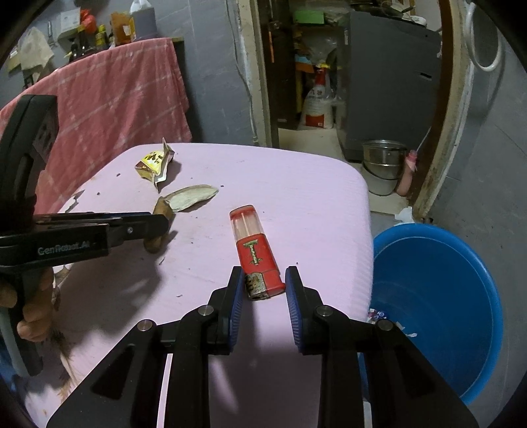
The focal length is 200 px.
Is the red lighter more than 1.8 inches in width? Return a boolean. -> False
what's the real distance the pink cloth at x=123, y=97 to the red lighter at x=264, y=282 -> 20.4 inches.
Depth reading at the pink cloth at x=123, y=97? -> 13.2 inches.
